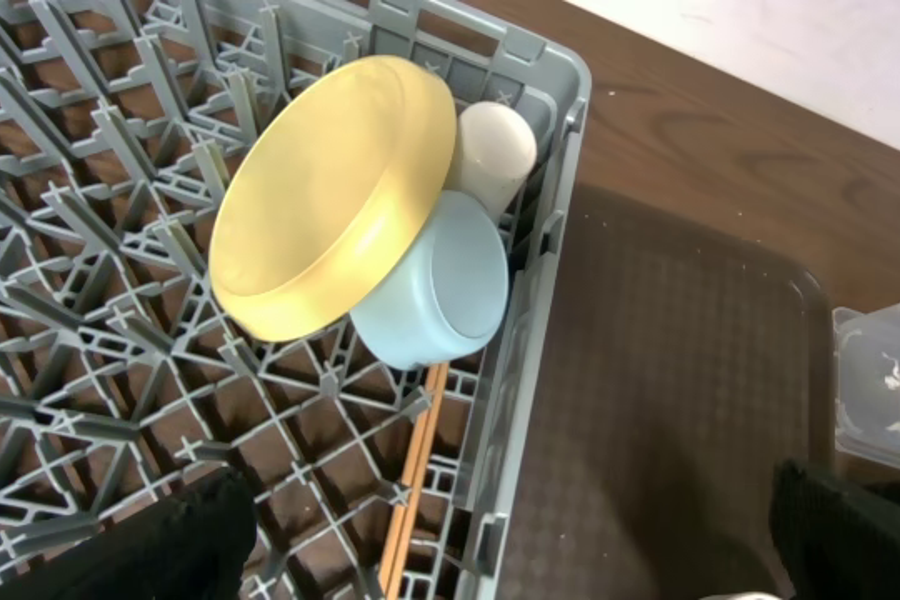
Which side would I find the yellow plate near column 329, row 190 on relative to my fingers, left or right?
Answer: left
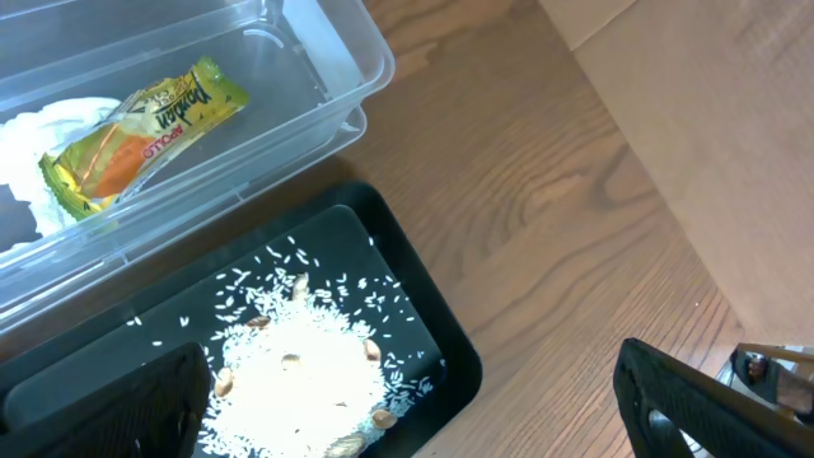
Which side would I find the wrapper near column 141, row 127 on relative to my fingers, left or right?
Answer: left
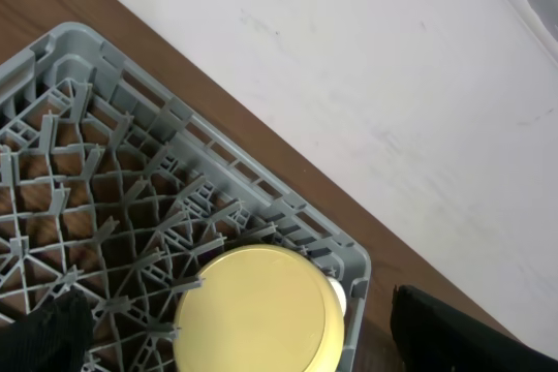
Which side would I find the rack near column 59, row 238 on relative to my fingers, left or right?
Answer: left
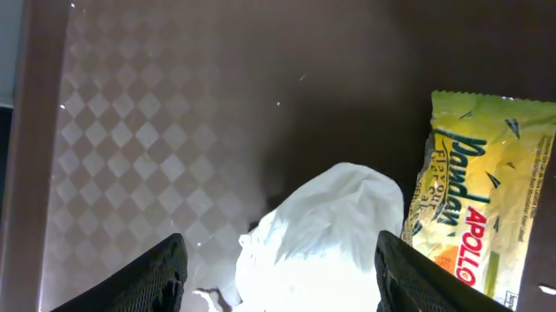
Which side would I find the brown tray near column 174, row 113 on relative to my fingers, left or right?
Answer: left
